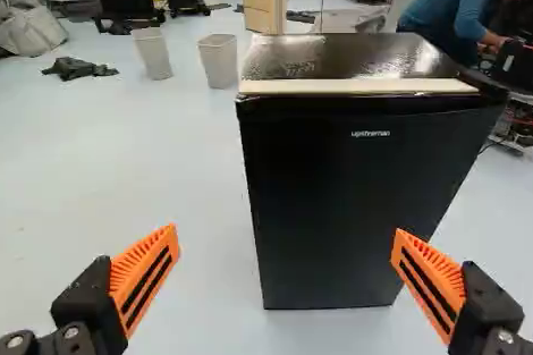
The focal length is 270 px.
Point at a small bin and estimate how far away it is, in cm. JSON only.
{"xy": [151, 57], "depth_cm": 229.4}
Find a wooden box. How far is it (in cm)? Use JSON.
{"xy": [261, 7], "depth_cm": 332.0}
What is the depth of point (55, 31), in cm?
335.7
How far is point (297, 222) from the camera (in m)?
0.631
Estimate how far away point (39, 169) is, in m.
1.496
